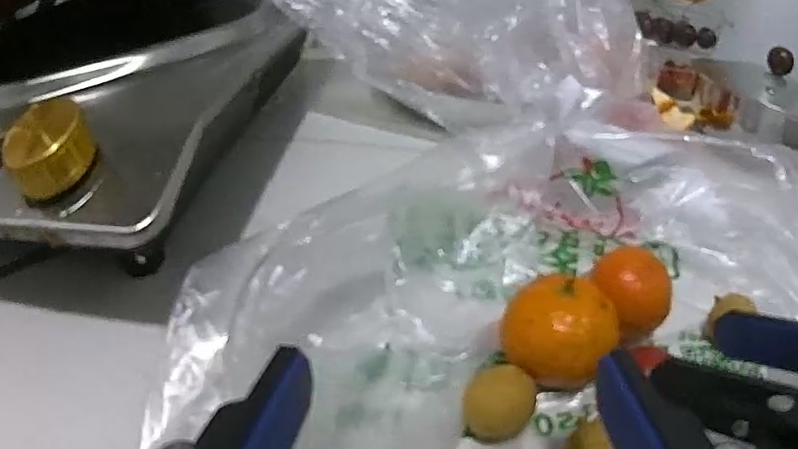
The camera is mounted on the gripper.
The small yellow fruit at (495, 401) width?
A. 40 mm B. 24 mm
B.
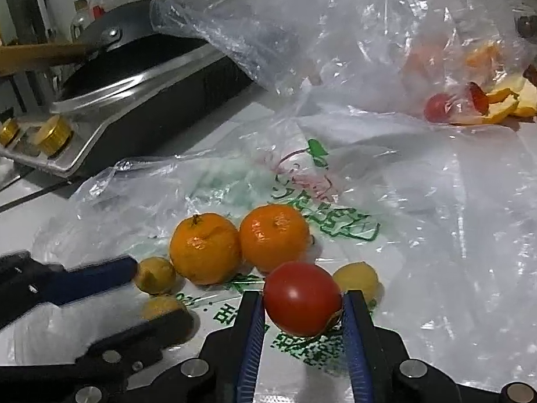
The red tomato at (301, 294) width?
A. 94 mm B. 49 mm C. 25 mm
C.
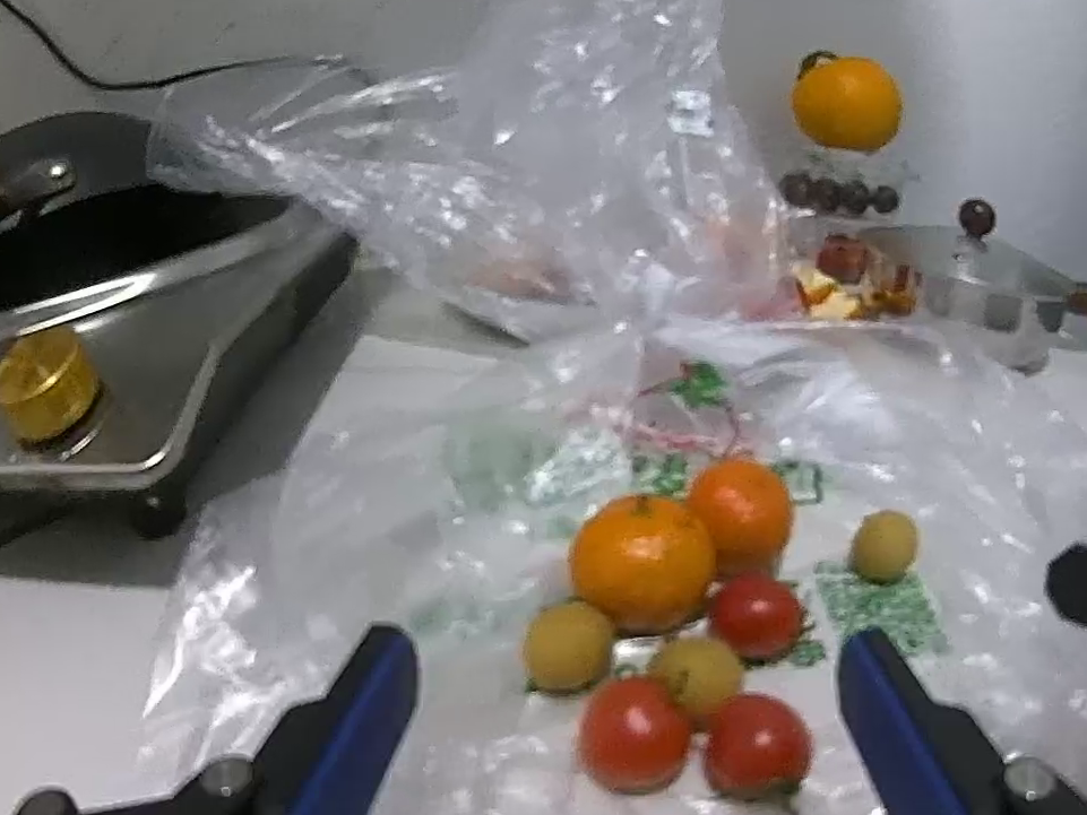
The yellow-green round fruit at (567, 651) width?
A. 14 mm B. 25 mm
B.
